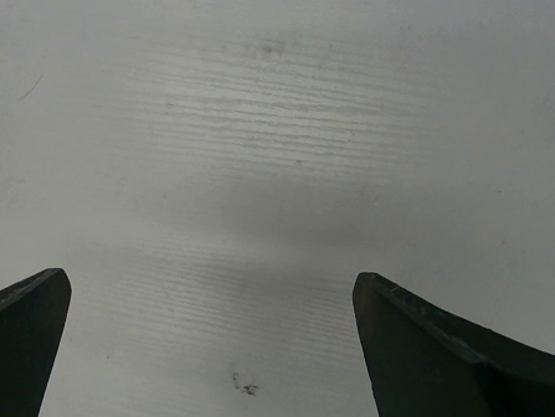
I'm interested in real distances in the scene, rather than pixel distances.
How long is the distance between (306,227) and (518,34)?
0.141 meters

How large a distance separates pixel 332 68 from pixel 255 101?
0.043 metres

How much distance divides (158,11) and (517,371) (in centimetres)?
24.4

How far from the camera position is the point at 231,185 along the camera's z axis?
0.858ft

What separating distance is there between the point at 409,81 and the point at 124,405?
23.8 cm

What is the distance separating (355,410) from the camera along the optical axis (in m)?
0.269

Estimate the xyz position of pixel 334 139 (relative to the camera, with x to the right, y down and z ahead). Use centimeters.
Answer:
(2.9, -3.6, 25.8)

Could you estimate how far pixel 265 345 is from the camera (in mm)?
267

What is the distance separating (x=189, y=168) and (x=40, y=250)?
10.0cm

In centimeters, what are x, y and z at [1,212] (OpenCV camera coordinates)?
(-16.0, 0.2, 26.6)

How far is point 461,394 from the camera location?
0.084m

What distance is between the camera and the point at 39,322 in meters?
0.122

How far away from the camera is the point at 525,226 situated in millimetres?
259

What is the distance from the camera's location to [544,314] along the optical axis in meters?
0.262

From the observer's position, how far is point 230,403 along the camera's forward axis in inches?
10.66

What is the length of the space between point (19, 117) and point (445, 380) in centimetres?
26.0

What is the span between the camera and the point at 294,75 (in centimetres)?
25.7

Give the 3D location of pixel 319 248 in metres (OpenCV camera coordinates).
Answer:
(0.022, 0.022, 0.263)
